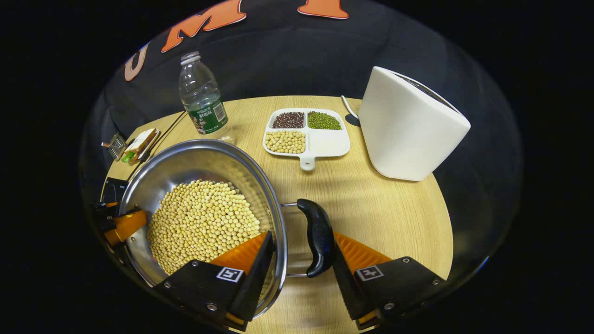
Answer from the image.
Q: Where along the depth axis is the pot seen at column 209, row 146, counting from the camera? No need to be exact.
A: Approx. 16 centimetres
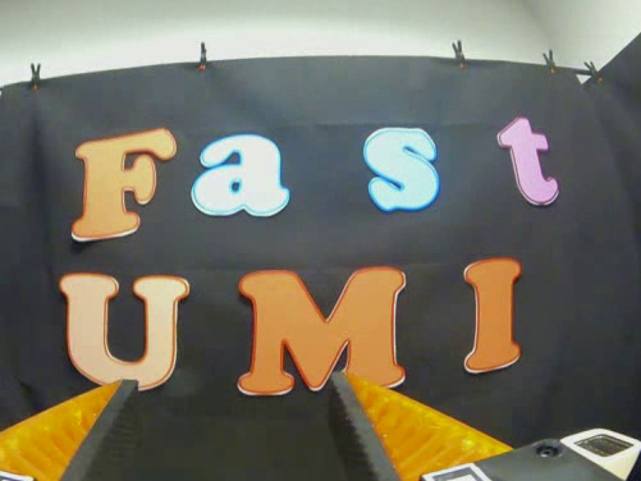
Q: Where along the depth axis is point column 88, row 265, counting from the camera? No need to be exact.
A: Approx. 74 centimetres
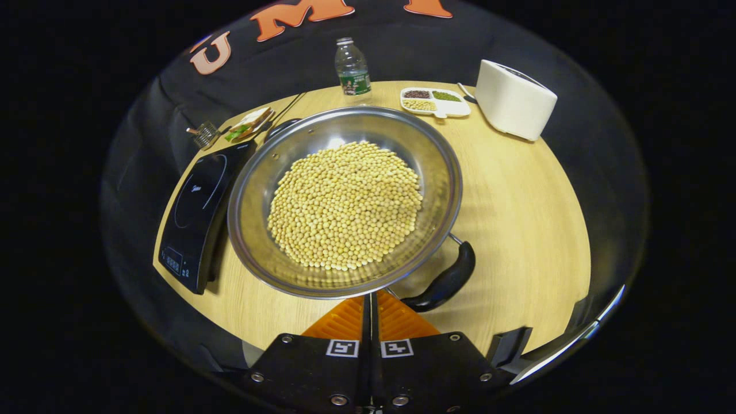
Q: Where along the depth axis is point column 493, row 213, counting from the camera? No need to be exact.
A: Approx. 21 centimetres
